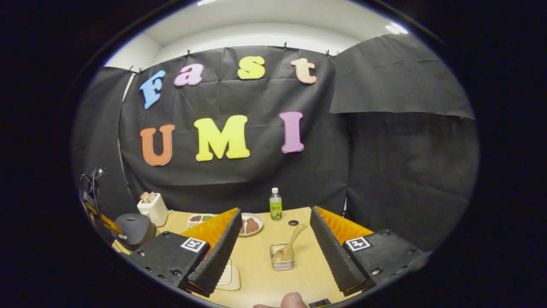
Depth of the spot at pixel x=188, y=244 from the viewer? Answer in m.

0.055 meters

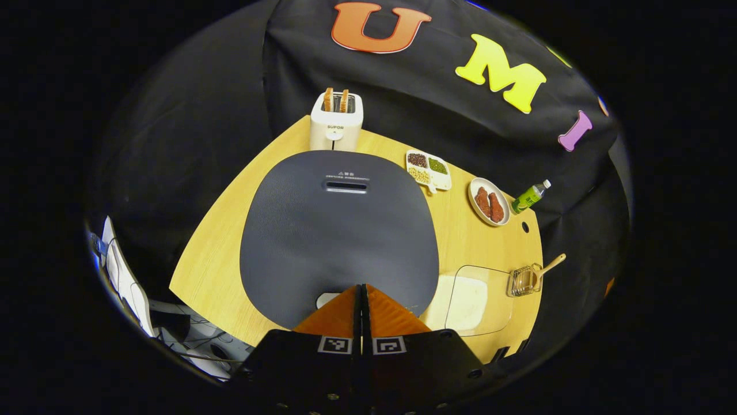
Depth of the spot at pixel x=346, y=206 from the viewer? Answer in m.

0.179 meters

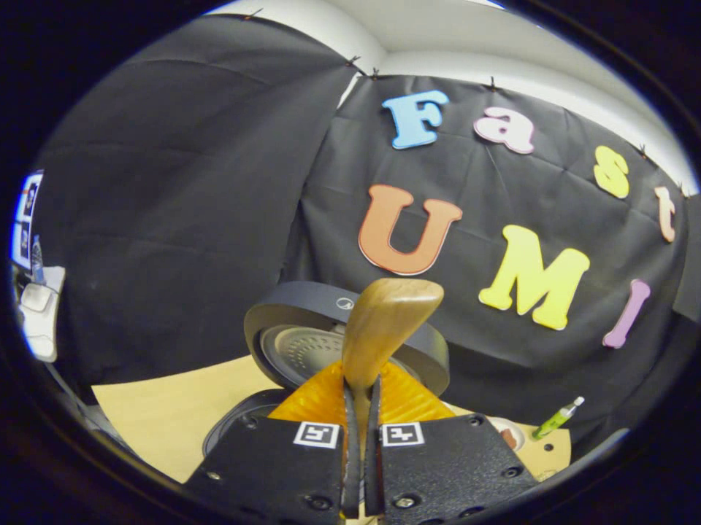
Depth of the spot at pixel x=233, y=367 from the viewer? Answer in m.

0.495 meters

